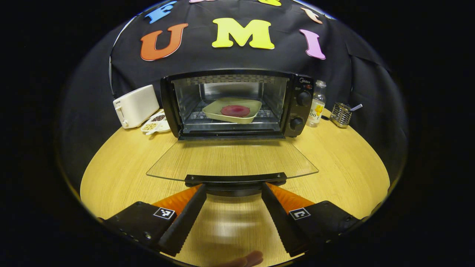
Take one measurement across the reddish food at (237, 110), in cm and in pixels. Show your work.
Real size ≈ 7.6 cm
Opposite edges: (221, 109), (249, 112)
Size in pixels = √((249 − 221)² + (112 − 109)²) = 28 px
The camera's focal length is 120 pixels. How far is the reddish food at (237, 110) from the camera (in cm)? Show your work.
Depth = focal length × real size / size in pixels = 120 × 7.6 / 28 = 32.6 cm
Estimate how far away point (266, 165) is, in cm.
23.0
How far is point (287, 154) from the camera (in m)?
0.252
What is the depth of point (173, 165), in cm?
22.7
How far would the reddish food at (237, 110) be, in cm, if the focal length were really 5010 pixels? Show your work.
Depth = focal length × real size / size in pixels = 5010 × 7.6 / 28 = 1359.9 cm
